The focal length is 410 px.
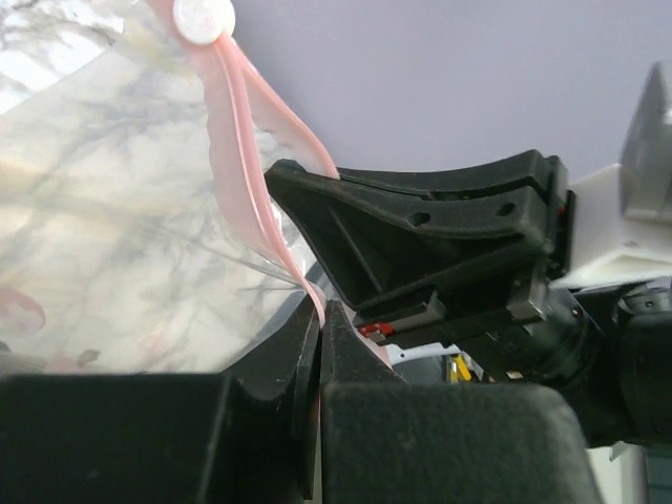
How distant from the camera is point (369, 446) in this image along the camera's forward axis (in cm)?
3.1

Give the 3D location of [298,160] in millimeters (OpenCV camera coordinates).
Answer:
(-18, -44, 187)

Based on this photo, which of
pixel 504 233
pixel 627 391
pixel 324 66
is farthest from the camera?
pixel 324 66

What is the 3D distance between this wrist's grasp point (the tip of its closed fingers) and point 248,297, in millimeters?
463

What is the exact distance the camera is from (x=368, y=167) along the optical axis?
0.75m

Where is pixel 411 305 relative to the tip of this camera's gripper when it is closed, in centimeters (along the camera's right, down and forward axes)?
(3.8, 0.2, 3.0)

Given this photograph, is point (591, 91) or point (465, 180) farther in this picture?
point (591, 91)

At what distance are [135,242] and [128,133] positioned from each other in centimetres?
13.7

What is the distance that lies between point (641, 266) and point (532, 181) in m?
0.05

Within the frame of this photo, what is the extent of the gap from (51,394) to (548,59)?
65.2cm

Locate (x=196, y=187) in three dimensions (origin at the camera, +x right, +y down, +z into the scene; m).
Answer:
(-0.196, -0.096, 0.565)

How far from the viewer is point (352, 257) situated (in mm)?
202

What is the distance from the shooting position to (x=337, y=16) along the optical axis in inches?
24.15

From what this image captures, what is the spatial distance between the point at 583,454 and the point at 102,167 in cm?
54.4

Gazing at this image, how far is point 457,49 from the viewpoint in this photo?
1.896 ft

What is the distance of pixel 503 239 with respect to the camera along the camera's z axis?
0.15 m

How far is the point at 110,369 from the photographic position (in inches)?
17.27

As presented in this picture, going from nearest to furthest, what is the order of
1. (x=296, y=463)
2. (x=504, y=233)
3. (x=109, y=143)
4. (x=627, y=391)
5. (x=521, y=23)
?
(x=296, y=463), (x=504, y=233), (x=627, y=391), (x=109, y=143), (x=521, y=23)

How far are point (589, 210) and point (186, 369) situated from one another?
47.4 cm

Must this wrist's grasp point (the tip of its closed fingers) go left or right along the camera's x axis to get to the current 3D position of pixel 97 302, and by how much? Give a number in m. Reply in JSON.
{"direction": "left", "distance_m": 0.255}

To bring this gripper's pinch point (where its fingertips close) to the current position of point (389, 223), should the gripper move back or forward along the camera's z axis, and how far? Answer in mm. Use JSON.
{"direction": "forward", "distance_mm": 29}

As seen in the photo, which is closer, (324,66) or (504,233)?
(504,233)

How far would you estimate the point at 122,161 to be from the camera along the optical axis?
493 mm

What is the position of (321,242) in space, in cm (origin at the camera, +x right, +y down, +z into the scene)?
(-0.8, -0.7, 20.6)

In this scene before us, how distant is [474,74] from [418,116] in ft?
0.34

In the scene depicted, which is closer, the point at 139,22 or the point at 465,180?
the point at 465,180

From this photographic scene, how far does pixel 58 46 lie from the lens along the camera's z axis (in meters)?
0.46
